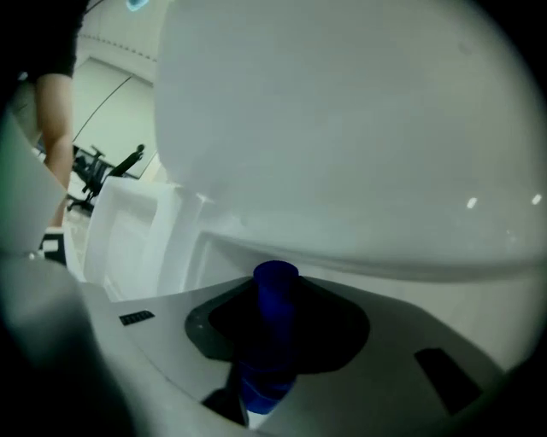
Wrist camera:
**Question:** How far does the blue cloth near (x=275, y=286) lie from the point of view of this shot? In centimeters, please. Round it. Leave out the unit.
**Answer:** 9

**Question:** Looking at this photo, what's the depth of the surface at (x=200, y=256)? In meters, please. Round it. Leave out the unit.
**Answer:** 0.08

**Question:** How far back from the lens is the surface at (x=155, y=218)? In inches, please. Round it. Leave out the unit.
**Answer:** 4

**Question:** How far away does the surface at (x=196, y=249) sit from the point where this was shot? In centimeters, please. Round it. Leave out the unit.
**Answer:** 9

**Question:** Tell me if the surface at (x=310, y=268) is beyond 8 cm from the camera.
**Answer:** yep

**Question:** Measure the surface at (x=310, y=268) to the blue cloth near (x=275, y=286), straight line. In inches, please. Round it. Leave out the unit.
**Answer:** 2

